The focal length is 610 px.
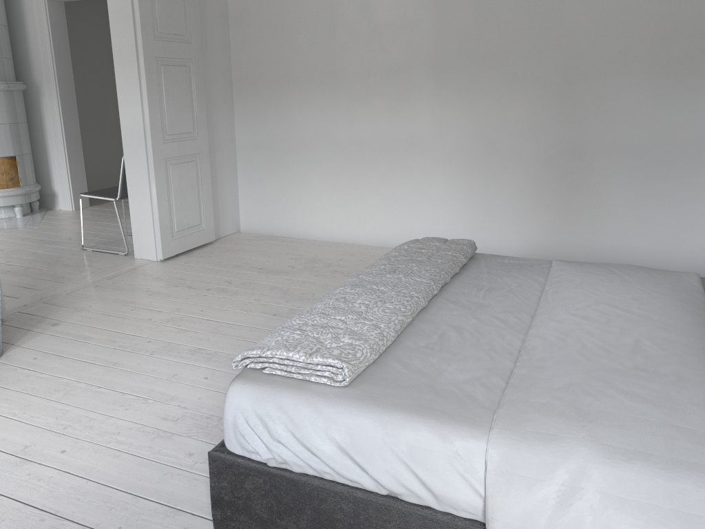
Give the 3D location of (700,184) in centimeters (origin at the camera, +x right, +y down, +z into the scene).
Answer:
(232, -52, 407)

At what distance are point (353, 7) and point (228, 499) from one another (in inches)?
158

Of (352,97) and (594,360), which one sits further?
(352,97)

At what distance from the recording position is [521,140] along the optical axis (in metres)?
4.46

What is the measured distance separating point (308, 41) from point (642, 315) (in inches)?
152

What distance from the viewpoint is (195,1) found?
4670 mm

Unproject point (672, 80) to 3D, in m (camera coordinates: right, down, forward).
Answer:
(2.09, -1.18, 3.98)

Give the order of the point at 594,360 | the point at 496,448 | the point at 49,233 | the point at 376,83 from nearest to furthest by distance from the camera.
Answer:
the point at 496,448 → the point at 594,360 → the point at 376,83 → the point at 49,233

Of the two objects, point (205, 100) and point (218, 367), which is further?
point (205, 100)

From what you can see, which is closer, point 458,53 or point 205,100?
point 458,53

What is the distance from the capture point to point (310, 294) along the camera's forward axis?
3.91 m

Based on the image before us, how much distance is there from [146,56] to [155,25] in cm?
24

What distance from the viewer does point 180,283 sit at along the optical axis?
4160mm

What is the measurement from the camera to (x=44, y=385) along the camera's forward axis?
2.73 meters

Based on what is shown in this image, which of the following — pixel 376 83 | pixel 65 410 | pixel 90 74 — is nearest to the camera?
pixel 65 410

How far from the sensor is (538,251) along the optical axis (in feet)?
15.1

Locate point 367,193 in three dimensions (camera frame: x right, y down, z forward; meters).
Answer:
(0.12, -0.57, 5.06)

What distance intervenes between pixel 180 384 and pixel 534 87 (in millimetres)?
3161

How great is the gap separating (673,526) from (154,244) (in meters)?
4.12

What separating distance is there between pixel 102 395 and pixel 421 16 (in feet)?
11.3

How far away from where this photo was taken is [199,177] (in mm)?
4945

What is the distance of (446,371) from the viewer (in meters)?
1.63

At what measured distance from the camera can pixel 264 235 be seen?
18.0 ft
